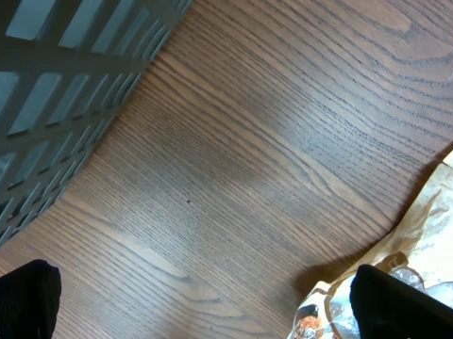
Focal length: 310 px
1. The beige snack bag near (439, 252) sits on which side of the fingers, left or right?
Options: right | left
right
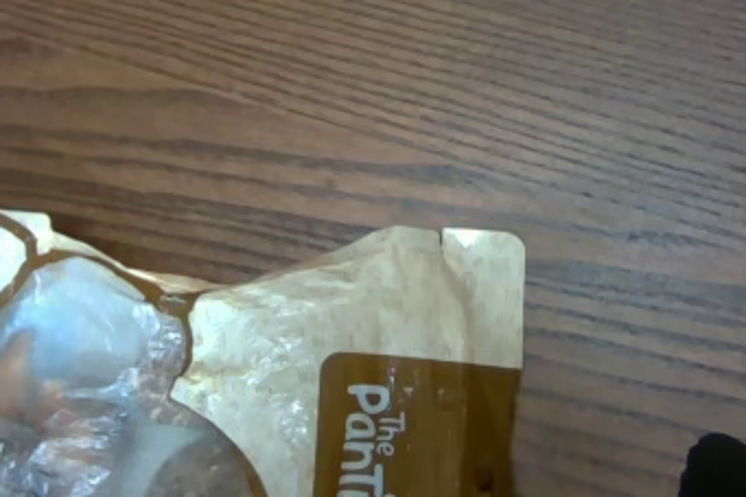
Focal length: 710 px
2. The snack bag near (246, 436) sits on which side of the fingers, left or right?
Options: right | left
left
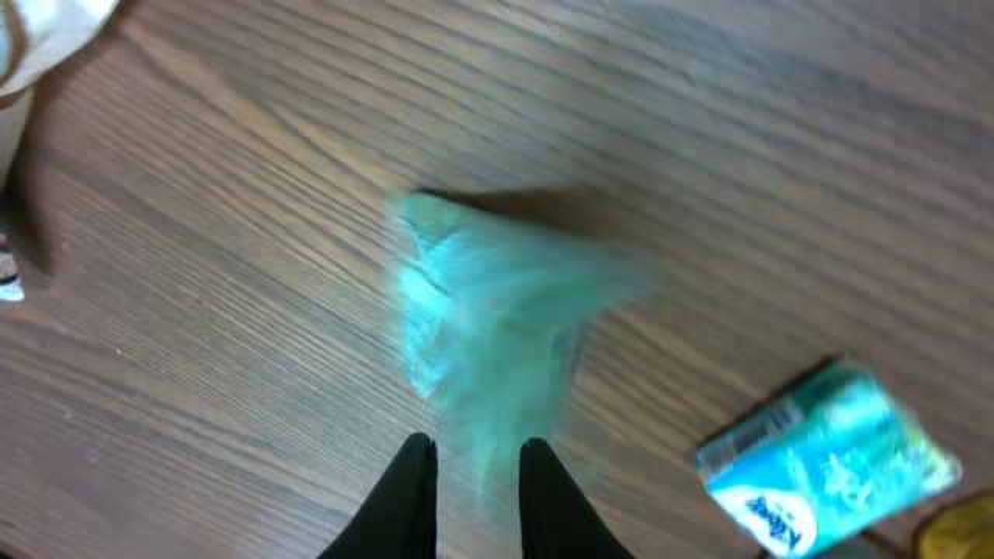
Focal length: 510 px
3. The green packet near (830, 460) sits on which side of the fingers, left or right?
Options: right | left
right
